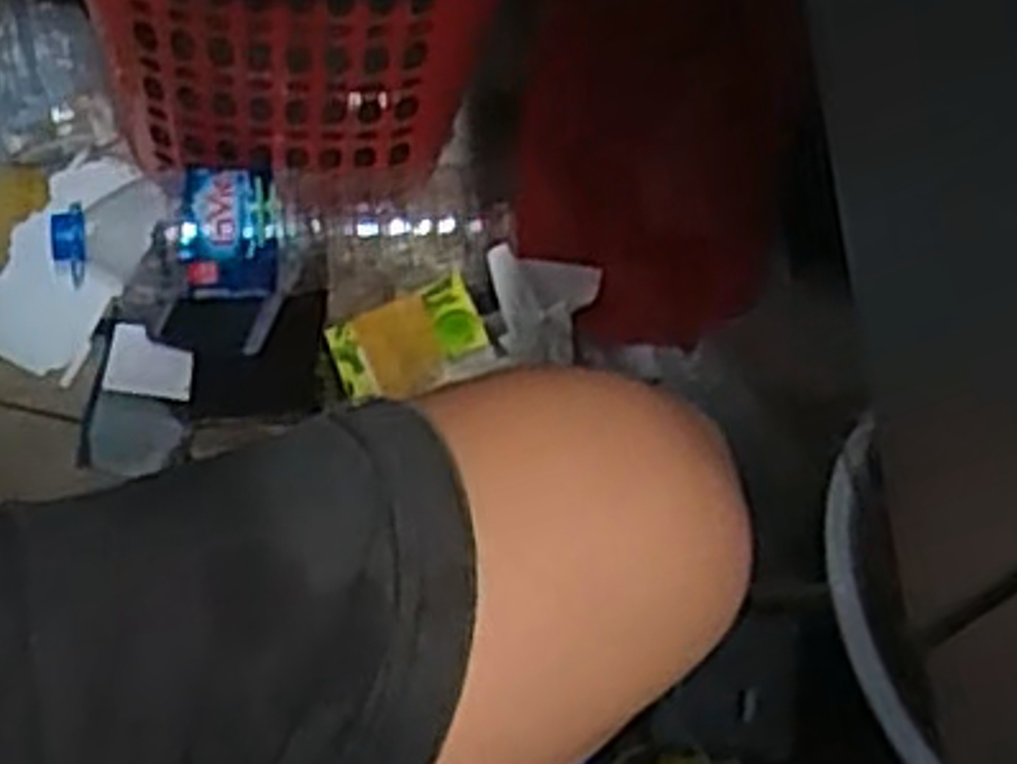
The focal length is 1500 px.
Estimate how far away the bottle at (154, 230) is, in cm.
101.2
